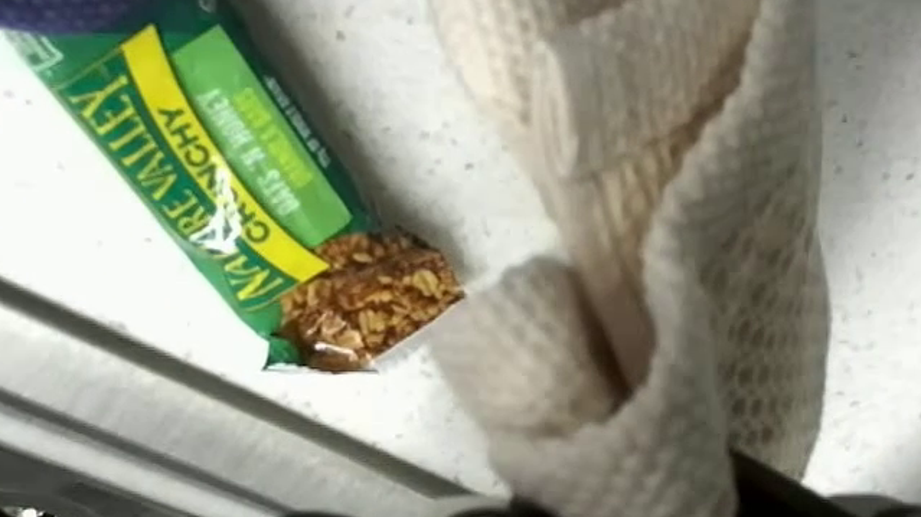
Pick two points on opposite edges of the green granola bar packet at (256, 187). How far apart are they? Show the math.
Real size ≈ 9.8 cm
Endpoints: (127, 26), (387, 349)
Size in the image = sqrt((387 - 127)^2 + (349 - 26)^2) = 415 px
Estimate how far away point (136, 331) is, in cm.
27.0
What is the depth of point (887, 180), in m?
0.288
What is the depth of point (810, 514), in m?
0.131
